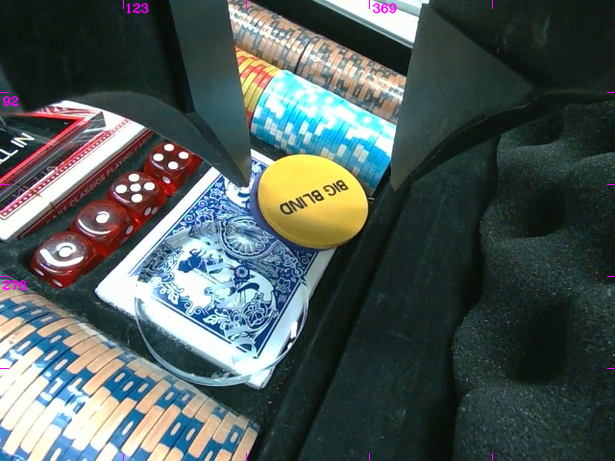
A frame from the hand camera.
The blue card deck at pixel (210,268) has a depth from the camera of 13.5 centimetres.
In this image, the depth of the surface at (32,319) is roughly 10.1 centimetres.
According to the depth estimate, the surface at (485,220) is 13.9 centimetres from the camera.
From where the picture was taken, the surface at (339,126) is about 17.3 centimetres away.
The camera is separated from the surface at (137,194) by 15.2 centimetres.
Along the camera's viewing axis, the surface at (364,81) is 20.0 centimetres out.
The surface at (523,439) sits 7.6 centimetres from the camera.
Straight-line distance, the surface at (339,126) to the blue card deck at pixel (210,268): 8.7 centimetres.
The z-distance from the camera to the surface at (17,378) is 9.0 centimetres.
